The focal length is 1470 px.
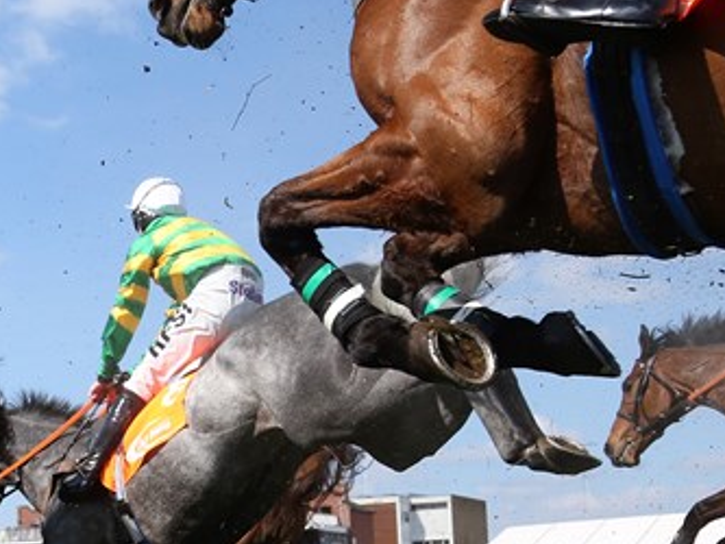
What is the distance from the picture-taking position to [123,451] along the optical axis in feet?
26.2

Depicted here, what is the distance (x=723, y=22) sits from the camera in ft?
12.5

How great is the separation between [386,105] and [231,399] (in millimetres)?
3149

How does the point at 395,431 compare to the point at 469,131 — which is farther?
the point at 395,431

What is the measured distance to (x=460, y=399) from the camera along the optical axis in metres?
7.10

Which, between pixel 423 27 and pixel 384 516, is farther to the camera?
pixel 384 516

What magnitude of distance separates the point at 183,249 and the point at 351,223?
433 centimetres

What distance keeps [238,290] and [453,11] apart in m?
4.63

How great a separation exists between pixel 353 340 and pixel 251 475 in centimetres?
298

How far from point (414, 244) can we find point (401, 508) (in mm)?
56771

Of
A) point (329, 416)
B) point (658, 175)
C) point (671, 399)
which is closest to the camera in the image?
point (658, 175)

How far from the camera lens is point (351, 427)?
7101 millimetres

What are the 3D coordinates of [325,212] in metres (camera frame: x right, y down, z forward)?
(-0.12, -0.19, 4.63)

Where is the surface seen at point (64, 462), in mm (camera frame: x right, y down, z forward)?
(-1809, 1157, 8846)

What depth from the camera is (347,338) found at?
4754 millimetres

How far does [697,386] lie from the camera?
12.7 m

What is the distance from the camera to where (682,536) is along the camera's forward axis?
11403mm

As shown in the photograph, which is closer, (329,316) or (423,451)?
(329,316)

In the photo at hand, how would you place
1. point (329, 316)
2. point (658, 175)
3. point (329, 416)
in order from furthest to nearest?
point (329, 416) → point (329, 316) → point (658, 175)

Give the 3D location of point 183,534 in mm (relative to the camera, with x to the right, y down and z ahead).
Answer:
(-945, 1388, 7769)

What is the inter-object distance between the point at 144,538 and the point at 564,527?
3692cm

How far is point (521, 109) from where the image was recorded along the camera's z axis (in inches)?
166

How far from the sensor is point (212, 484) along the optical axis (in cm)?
757
